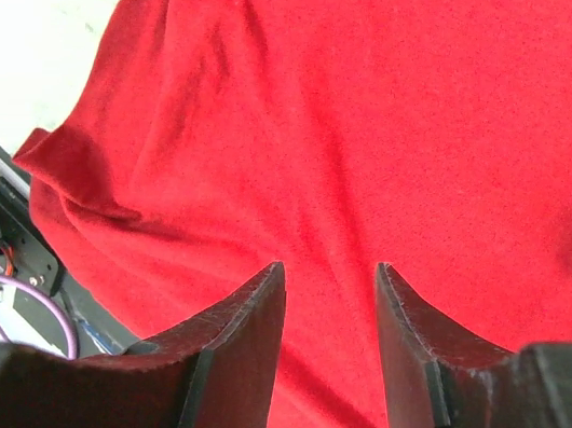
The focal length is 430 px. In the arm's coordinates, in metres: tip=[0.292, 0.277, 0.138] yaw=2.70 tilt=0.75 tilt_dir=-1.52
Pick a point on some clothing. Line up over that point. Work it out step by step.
Clothing: at (463, 125)
Where the gripper would land: (416, 210)
Gap right in the picture: about 0.025 m
Gap up in the picture: about 0.050 m
Picture right, in the arm's axes = (cos(yaw), sin(yaw)) = (cos(2.70), sin(2.70)) = (-0.904, 0.427)
Picture up, in the arm's axes = (-sin(yaw), cos(yaw)) = (-0.427, -0.904)
Move = gap right * picture right + gap up * picture up = 0.025 * (-0.904, 0.427) + 0.050 * (-0.427, -0.904) = (-0.044, -0.035) m
Target = tip + move = (0.292, 0.277) + (-0.044, -0.035) = (0.248, 0.242) m
Distance to move = sqrt((-0.044)^2 + (-0.035)^2) = 0.056 m
Lined up before moving (within 0.02 m)? 0.056 >= 0.02, so no
